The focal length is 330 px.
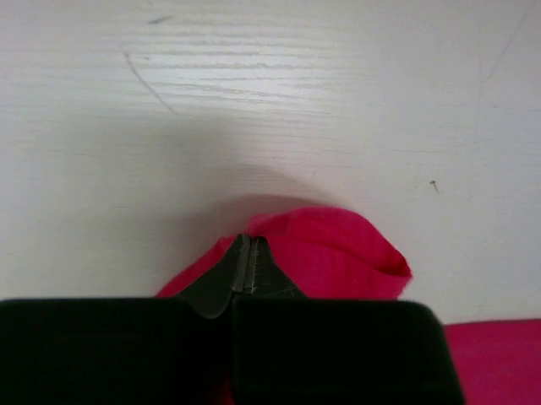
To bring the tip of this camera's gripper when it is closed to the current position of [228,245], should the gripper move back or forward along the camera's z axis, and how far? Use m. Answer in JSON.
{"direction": "forward", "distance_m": 0.052}

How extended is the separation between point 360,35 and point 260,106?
0.07m

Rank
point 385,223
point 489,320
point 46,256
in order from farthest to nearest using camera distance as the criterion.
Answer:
point 489,320 → point 385,223 → point 46,256

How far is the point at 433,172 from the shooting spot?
0.22 metres

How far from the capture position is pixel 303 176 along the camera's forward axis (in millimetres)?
204

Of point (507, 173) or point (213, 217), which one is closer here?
point (213, 217)

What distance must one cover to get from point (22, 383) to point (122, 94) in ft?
0.57

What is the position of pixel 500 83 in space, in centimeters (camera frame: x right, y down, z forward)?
(14.9, -7.7, 20.7)

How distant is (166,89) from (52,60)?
0.06m

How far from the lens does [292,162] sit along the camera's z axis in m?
0.20

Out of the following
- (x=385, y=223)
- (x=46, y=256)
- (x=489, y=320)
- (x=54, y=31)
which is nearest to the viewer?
(x=54, y=31)

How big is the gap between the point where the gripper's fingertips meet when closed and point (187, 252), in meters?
0.07

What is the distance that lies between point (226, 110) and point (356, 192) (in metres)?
0.10

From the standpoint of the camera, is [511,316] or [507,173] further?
[511,316]

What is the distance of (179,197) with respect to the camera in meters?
0.20

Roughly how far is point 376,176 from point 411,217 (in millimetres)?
41

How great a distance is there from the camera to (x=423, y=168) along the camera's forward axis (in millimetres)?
216

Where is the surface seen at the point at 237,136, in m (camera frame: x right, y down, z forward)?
(-0.015, -0.040, 0.191)

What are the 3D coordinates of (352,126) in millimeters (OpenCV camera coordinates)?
(54, -48, 200)

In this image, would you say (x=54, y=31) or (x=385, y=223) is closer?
(x=54, y=31)

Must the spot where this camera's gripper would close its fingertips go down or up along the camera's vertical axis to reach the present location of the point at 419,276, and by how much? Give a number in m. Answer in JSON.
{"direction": "down", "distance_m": 0.035}

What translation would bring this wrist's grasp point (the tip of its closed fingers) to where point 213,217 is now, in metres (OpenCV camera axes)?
(-0.026, -0.010, 0.054)

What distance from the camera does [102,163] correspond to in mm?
184

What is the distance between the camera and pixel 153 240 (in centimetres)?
20.2

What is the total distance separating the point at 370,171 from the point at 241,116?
8.8 cm

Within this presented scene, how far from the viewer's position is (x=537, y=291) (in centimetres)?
26.3

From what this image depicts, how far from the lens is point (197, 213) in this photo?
7.90 inches
